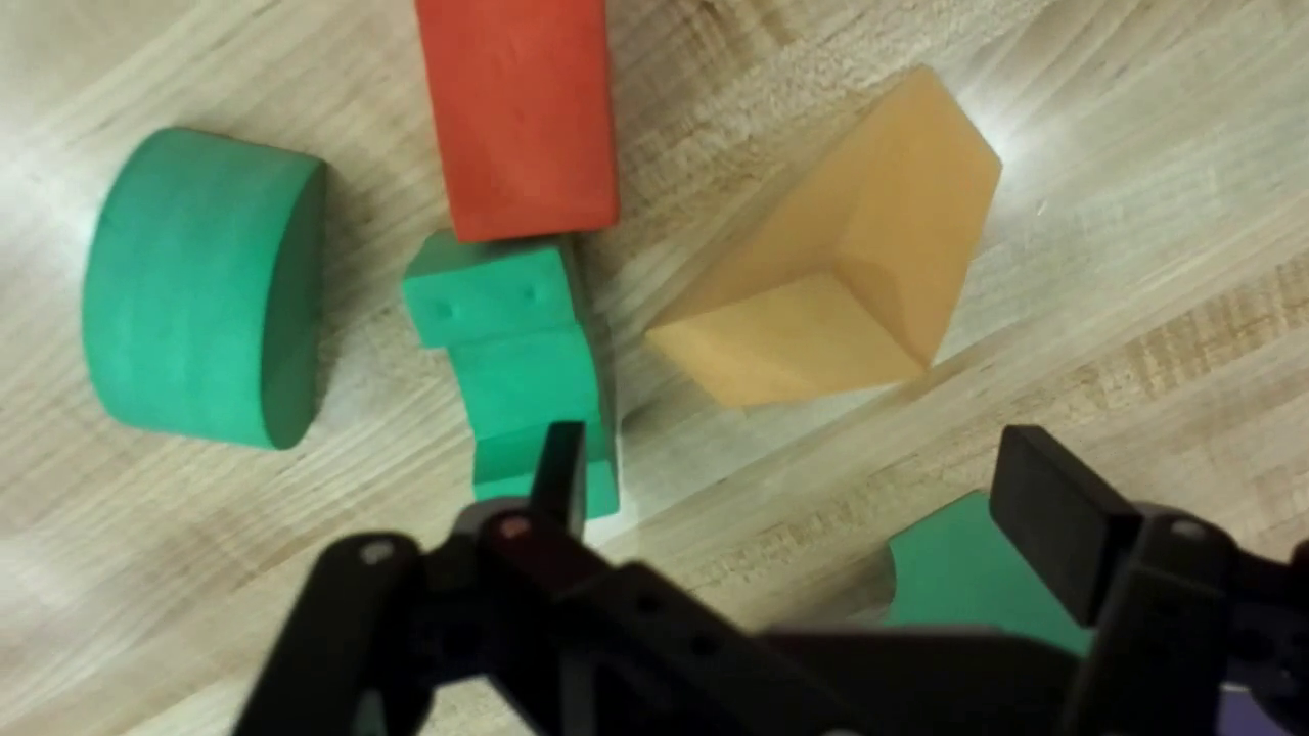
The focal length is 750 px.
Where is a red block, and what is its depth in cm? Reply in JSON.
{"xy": [515, 52], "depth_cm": 14.7}
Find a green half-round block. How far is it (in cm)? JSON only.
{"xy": [201, 294], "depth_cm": 16.4}
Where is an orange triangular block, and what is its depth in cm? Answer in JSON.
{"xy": [811, 318], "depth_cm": 17.4}
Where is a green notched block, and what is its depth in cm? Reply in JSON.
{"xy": [488, 289], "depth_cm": 17.0}
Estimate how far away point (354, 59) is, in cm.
18.1
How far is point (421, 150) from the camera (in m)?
0.191
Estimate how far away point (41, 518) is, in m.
0.227
